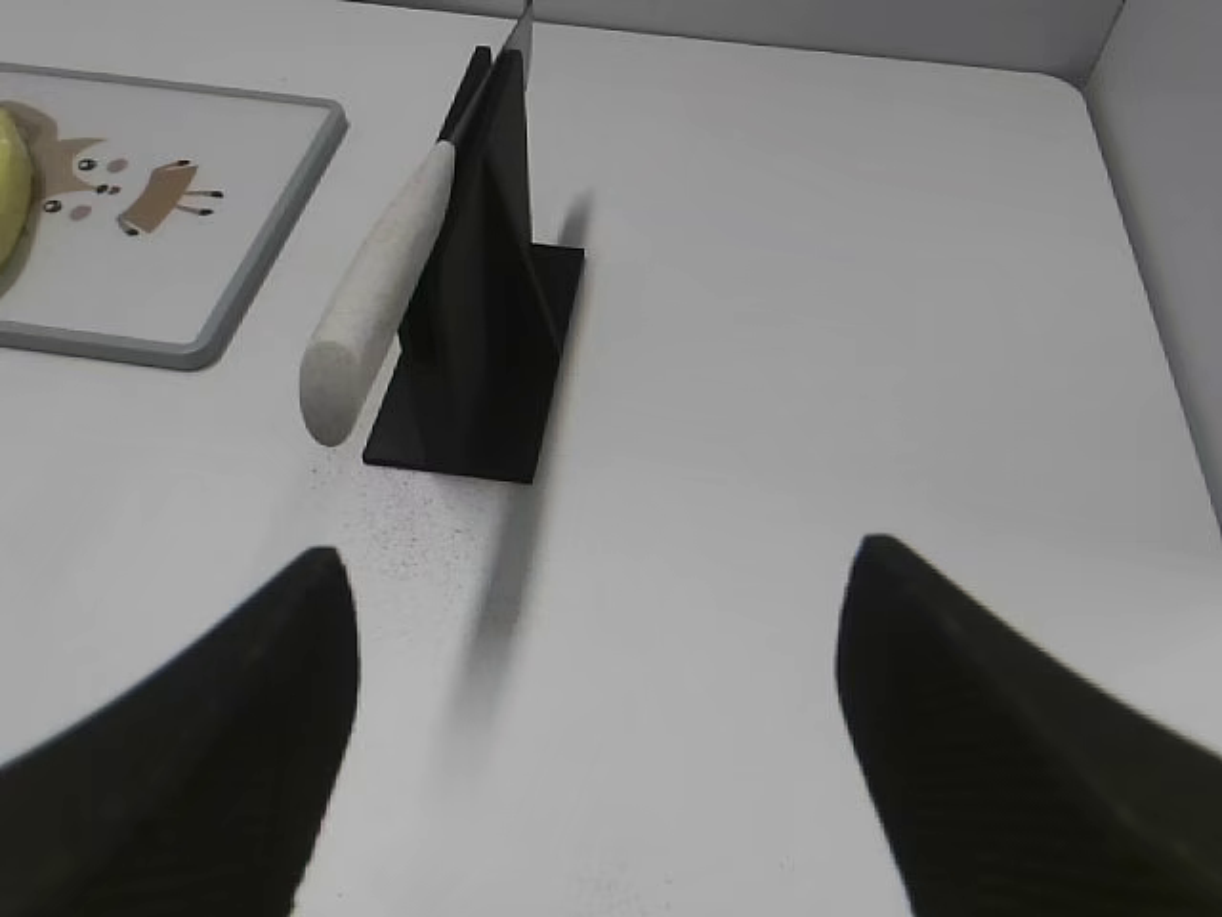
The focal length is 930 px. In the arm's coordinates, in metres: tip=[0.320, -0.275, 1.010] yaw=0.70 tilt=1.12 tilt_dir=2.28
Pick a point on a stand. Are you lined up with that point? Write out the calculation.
Stand: pixel (487, 308)
Going straight down, the gripper lands: below the image
Error right in the image ~ -0.050 m
Error up in the image ~ 0.249 m
Image right, in the arm's axes = (cos(yaw), sin(yaw)) = (cos(0.70), sin(0.70)) = (0.765, 0.644)
Image up, in the arm's axes = (-sin(yaw), cos(yaw)) = (-0.644, 0.765)
Move = error right * image right + error up * image up = -0.050 * (0.765, 0.644) + 0.249 * (-0.644, 0.765) = (-0.199, 0.158) m
Goal = tip + move = (0.320, -0.275) + (-0.199, 0.158) = (0.121, -0.117) m
Distance to move = sqrt((-0.199)**2 + 0.158**2) = 0.254 m
Lined up (within 0.02 m)? 0.254 >= 0.02, so no
